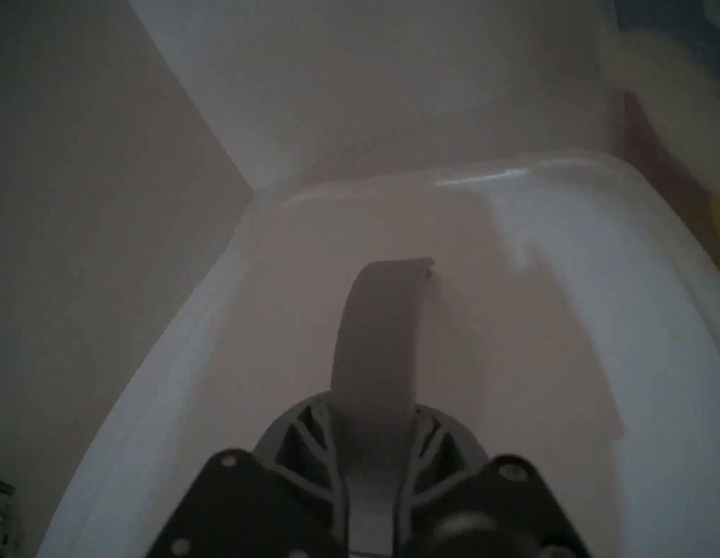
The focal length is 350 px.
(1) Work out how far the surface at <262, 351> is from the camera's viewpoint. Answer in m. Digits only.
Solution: 0.250
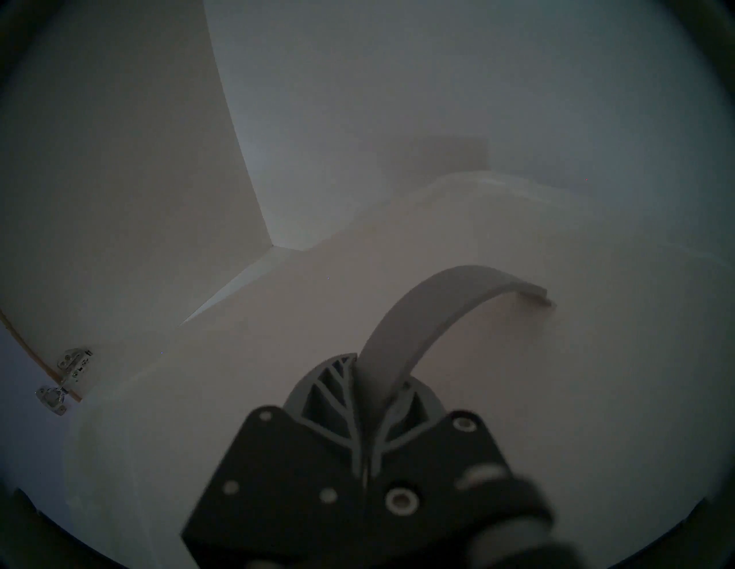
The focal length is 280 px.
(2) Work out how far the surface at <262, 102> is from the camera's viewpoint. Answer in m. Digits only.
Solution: 0.461
